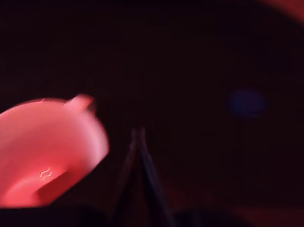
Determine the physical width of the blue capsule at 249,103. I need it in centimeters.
About 4 cm, judging by the image.
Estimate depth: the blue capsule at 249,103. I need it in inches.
Its depth is about 14 in.
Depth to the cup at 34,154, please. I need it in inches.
10 in, roughly.
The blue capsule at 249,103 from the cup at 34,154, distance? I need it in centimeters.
~22 cm
